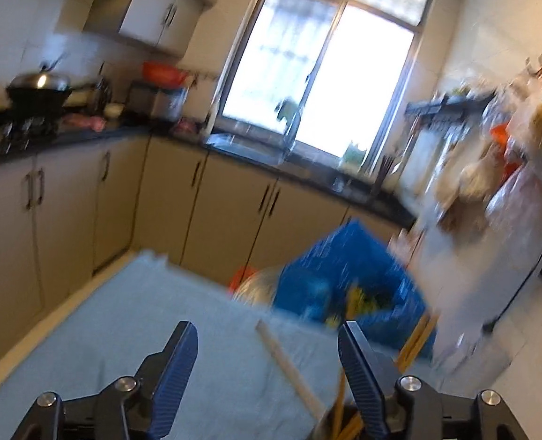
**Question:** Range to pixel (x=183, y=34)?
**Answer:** Around 1.593 m.

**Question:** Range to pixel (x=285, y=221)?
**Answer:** Around 1.428 m.

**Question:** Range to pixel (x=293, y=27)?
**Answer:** Around 1.726 m.

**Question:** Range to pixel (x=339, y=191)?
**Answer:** Around 1.396 m.

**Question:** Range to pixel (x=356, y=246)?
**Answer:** Around 0.730 m.

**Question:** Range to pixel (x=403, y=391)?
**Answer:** Around 0.066 m.

